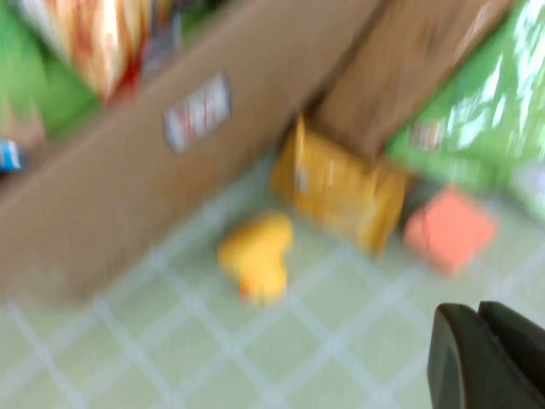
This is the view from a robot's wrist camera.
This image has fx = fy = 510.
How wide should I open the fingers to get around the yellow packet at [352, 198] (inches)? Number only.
1.9

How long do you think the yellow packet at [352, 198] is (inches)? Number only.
3.1

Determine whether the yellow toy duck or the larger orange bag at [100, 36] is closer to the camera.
larger orange bag

